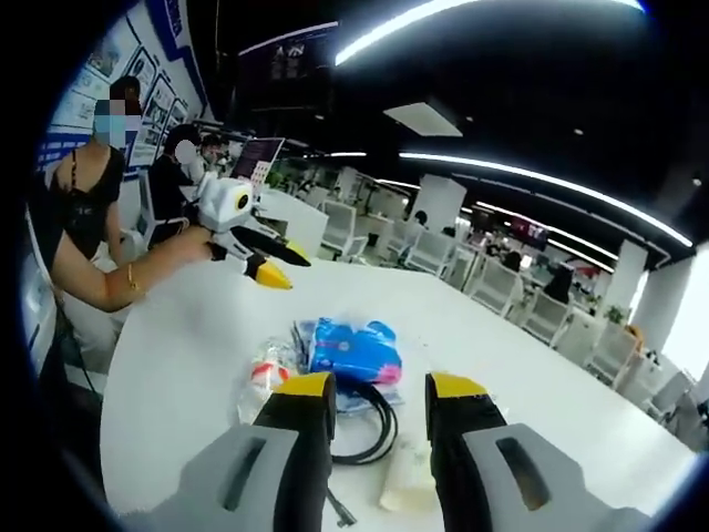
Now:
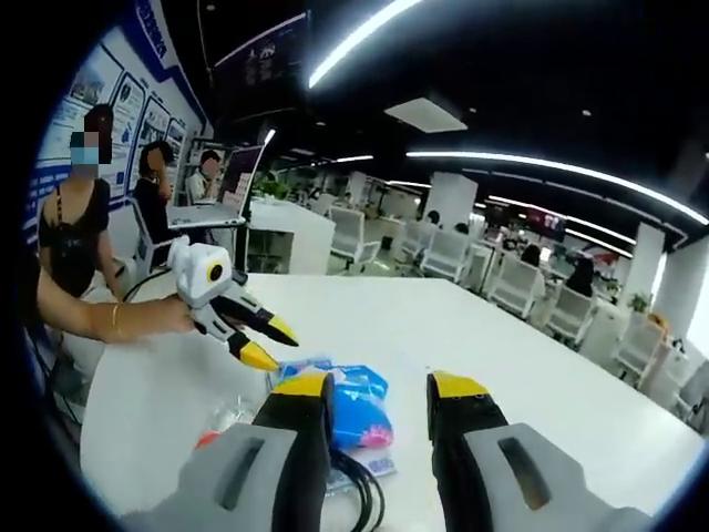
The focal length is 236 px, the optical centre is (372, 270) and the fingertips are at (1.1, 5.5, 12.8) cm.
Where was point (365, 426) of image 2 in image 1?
[379, 363]
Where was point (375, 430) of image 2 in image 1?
[387, 368]
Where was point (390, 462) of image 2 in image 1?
[399, 396]
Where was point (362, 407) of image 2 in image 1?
[378, 346]
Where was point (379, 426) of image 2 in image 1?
[391, 365]
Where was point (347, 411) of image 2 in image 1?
[366, 349]
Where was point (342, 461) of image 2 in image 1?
[364, 388]
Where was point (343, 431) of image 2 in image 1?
[361, 367]
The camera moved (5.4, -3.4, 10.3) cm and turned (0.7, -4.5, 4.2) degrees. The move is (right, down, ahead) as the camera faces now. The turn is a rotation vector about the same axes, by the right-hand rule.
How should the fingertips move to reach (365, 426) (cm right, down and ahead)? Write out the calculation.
Same point in image 1: (379, 363)
Lens distortion: too large to triangulate
Depth by eye ~ 20.7 cm
Right of the camera ~ -0.8 cm
Down from the camera ~ 16.3 cm
Offset = (right, down, depth) - fingertips = (-0.8, 16.3, 20.7) - (1.1, 5.5, 12.8) = (-1.9, 10.8, 7.9) cm
If I closed now, would that point be between the fingertips? no
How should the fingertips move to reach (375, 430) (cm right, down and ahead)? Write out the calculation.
Same point in image 1: (387, 368)
Lens distortion: too large to triangulate
Depth by eye ~ 20.6 cm
Right of the camera ~ 0.3 cm
Down from the camera ~ 16.8 cm
Offset = (right, down, depth) - fingertips = (0.3, 16.8, 20.6) - (1.1, 5.5, 12.8) = (-0.8, 11.3, 7.8) cm
If I closed now, would that point be between the fingertips? no
